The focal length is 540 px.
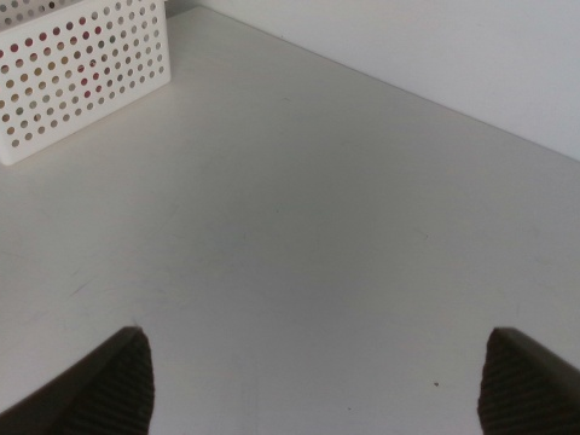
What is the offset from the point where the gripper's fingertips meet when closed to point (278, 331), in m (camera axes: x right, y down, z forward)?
(-0.015, 0.059, 0.321)

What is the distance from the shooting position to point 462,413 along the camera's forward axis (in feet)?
1.290

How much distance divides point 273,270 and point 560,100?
367 millimetres

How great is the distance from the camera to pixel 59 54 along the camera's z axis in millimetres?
561

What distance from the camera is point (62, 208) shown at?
0.542 meters

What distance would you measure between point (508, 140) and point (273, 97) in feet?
0.958

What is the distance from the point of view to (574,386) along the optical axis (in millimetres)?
89

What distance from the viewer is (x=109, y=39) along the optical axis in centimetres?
60.5

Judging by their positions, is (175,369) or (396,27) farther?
(396,27)

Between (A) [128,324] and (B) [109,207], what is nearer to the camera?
(A) [128,324]

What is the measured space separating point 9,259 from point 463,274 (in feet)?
1.339

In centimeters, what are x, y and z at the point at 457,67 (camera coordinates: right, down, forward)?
(19.7, -17.7, 64.9)

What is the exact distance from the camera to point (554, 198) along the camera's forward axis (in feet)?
1.875

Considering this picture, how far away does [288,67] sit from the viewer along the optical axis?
2.544ft

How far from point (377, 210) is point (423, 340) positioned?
155mm

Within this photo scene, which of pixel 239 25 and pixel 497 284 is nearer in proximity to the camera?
pixel 497 284

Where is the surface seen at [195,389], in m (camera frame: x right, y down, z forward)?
(-0.069, 0.126, 0.399)

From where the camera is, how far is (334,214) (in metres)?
0.546

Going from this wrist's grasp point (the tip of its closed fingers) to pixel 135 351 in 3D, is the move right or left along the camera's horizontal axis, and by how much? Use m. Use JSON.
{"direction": "left", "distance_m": 0.036}

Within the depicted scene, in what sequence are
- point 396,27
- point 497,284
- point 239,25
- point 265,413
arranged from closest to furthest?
point 265,413, point 497,284, point 396,27, point 239,25

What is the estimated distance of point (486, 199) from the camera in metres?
0.567

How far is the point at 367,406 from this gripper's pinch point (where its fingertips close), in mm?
299

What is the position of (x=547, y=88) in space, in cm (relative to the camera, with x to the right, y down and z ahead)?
(27.8, -13.9, 59.5)

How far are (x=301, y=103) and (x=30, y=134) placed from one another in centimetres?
32.0

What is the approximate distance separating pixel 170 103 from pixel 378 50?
0.902ft

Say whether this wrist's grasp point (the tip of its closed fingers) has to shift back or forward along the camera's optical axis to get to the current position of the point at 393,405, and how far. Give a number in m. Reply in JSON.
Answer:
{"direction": "forward", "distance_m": 0.277}

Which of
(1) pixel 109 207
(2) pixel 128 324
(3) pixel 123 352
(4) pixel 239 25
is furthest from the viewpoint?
(4) pixel 239 25
